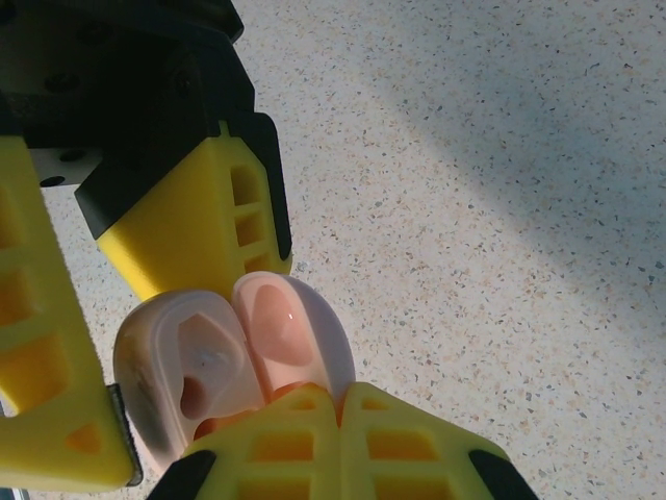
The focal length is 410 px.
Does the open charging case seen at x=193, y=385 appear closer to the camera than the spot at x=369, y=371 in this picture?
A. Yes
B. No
A. Yes
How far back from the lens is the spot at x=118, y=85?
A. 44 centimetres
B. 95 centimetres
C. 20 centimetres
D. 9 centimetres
D. 9 centimetres
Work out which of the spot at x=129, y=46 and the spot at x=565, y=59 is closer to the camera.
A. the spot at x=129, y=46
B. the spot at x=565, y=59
A. the spot at x=129, y=46
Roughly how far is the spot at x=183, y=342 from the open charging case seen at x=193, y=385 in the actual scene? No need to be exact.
1 centimetre
